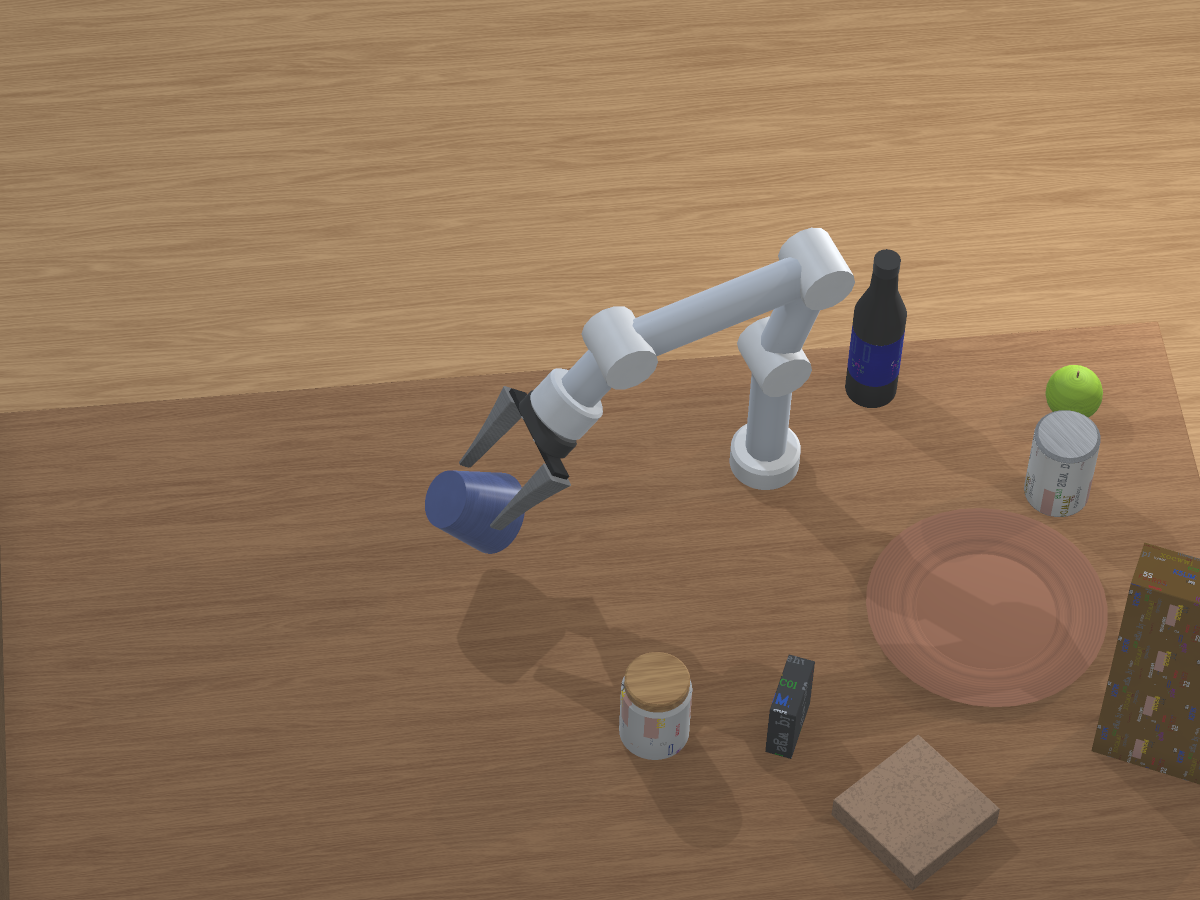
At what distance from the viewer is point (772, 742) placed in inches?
158.26

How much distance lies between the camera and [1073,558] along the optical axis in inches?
164.86

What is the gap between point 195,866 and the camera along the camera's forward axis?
3.938 meters

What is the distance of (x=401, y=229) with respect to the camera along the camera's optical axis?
5.348 metres

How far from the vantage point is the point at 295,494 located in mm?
4234

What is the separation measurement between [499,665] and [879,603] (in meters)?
0.427

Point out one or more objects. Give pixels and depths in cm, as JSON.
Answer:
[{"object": "bottle", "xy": [877, 336], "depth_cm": 422.2}, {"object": "jar", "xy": [655, 706], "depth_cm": 394.6}]

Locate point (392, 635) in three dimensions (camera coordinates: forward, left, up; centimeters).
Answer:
(412.0, 22.8, -20.4)

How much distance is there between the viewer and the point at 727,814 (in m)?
3.991

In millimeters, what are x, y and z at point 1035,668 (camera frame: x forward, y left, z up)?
(4102, -477, -239)

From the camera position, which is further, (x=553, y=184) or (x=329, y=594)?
(x=553, y=184)

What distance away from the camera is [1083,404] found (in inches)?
168.46

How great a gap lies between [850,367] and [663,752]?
0.551 m

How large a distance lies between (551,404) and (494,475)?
0.143 m

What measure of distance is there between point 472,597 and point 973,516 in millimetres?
573

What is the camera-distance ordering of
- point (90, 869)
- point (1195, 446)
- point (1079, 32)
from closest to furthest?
point (90, 869), point (1195, 446), point (1079, 32)

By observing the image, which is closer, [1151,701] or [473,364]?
[1151,701]

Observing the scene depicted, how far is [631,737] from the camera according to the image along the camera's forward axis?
157.71 inches
